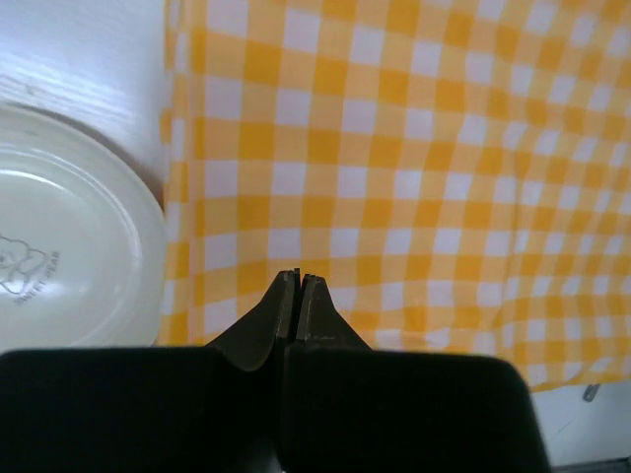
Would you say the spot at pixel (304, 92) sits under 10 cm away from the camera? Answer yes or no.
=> no
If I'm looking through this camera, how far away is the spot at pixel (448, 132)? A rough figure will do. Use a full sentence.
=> Measured from the camera, the spot at pixel (448, 132) is 33 cm away.
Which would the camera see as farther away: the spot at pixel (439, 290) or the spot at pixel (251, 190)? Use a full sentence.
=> Between the spot at pixel (439, 290) and the spot at pixel (251, 190), the more distant from the lens is the spot at pixel (439, 290).
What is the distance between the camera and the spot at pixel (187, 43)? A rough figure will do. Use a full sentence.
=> From where the picture was taken, the spot at pixel (187, 43) is about 24 cm away.
